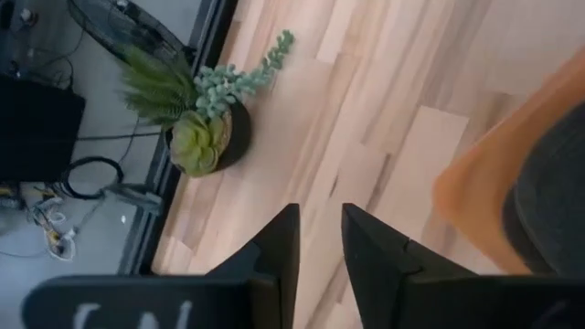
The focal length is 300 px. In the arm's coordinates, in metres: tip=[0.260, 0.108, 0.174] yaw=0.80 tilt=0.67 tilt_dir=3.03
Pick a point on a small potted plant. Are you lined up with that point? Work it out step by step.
Small potted plant: pixel (196, 106)
Spot straight below the gripper: (395, 217)
Error right in the image ≈ -0.168 m
Error up in the image ≈ 0.109 m
Image right, in the arm's axes = (cos(yaw), sin(yaw)) = (cos(0.80), sin(0.80)) = (0.697, 0.717)
Image up, in the arm's axes = (-sin(yaw), cos(yaw)) = (-0.717, 0.697)
Move = error right * image right + error up * image up = -0.168 * (0.697, 0.717) + 0.109 * (-0.717, 0.697) = (-0.195, -0.044) m
Target = tip + move = (0.260, 0.108) + (-0.195, -0.044) = (0.065, 0.064) m
Distance to move = sqrt((-0.195)^2 + (-0.044)^2) = 0.200 m
Lined up (within 0.02 m)? 0.200 >= 0.02, so no
